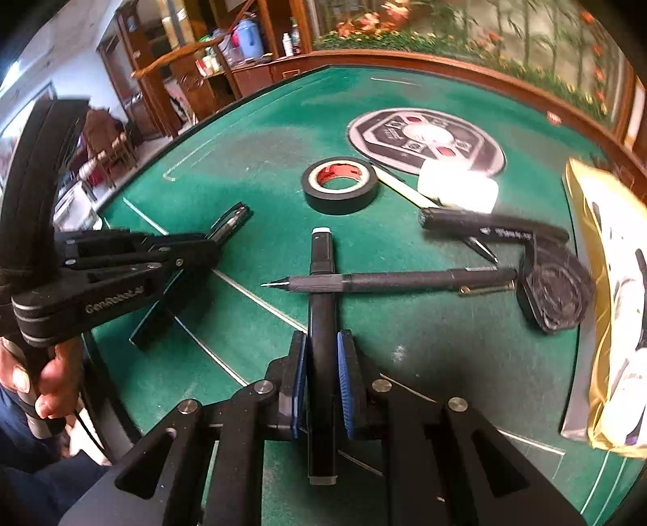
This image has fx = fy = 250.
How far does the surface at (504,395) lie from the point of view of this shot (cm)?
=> Around 9.7 centimetres.
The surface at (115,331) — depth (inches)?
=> 6.0 inches.
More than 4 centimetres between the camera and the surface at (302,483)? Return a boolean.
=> true
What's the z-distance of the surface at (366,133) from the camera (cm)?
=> 25.8 centimetres or so.
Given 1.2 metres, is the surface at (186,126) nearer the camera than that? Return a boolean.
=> false
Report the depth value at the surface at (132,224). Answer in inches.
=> Roughly 9.2 inches from the viewpoint.
